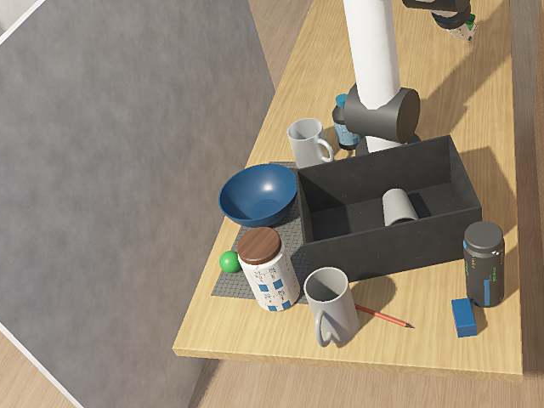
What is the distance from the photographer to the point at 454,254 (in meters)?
1.06

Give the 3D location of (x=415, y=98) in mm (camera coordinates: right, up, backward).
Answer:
(282, 208, -1189)

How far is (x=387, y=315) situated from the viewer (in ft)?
3.35

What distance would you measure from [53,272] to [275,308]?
0.51 meters

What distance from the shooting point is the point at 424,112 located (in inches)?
54.66

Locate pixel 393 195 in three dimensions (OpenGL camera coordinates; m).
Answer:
(0.227, 0.017, -1.137)

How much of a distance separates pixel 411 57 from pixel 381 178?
20.40 inches

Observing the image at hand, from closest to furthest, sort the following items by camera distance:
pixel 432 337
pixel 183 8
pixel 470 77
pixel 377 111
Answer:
pixel 432 337 < pixel 377 111 < pixel 470 77 < pixel 183 8

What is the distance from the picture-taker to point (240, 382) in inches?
72.80

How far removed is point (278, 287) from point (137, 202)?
2.194 ft

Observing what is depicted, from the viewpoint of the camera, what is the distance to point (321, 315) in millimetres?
945

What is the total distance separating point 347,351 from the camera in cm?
99.9

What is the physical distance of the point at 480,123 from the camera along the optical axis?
51.67 inches

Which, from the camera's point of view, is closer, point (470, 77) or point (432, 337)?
point (432, 337)

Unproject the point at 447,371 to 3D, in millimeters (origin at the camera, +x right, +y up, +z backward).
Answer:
(273, -260, -937)

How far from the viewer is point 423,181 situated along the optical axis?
1199mm

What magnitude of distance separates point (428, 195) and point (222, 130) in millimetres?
1025

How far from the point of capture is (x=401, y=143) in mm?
1195

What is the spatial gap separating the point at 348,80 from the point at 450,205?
1.746ft

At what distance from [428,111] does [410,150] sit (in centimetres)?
28.5

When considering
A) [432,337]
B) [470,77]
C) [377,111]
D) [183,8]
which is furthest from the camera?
[183,8]

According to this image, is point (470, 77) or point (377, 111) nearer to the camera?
point (377, 111)
